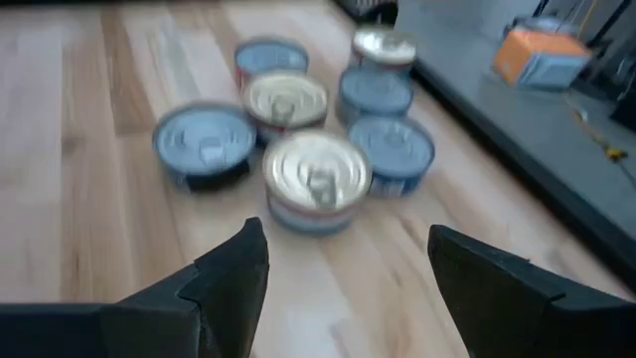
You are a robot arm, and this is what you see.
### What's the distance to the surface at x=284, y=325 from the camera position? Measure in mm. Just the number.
215

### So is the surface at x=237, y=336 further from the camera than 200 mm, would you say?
no

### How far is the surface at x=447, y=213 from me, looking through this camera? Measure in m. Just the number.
0.296

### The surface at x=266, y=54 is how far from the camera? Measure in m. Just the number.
0.373

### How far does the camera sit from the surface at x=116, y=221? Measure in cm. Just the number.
24.8

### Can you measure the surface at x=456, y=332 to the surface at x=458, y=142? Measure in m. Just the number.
0.213

